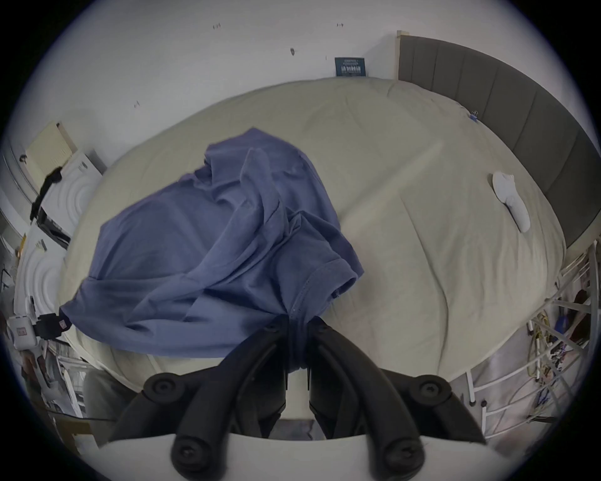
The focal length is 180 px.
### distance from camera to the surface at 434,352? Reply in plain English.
The depth at the surface at 434,352 is 0.124 m.

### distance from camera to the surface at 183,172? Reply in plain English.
The depth at the surface at 183,172 is 0.330 m.

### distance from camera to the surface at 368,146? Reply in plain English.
The depth at the surface at 368,146 is 0.278 m.

